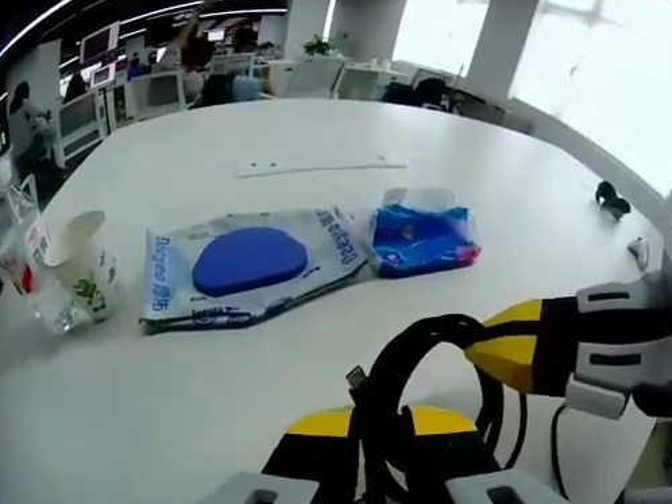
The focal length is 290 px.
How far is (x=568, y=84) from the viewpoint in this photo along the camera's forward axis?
5.007 ft

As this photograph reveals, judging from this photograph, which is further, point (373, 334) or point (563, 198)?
point (563, 198)

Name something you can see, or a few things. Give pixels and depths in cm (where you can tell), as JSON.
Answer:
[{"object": "blue packet", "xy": [423, 235], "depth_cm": 31.3}, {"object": "water bottle", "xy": [29, 258]}, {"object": "black coiled cable", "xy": [417, 355]}, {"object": "blue oval lid", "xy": [250, 260], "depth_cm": 25.7}, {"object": "thin white strip", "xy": [316, 166], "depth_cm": 45.4}, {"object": "white round table", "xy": [170, 386], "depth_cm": 17.2}]

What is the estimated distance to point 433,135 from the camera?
0.709 metres

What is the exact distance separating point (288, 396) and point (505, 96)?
3075 millimetres

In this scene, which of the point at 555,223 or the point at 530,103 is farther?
the point at 530,103

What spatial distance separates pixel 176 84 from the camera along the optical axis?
158.9 centimetres

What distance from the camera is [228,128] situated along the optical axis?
1.959ft

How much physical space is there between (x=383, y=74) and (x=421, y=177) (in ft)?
9.624

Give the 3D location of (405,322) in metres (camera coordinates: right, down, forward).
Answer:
(0.060, 0.061, 0.238)

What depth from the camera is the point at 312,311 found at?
9.36 inches

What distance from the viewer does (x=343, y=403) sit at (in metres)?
0.179

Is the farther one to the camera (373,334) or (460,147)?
(460,147)

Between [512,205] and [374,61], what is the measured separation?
3.351 metres

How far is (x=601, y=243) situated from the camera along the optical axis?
434 mm

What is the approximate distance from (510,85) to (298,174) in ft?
9.235

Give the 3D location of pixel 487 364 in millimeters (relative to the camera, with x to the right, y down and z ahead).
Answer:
(78, 57, 124)

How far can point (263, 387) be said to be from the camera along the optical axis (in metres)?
0.182
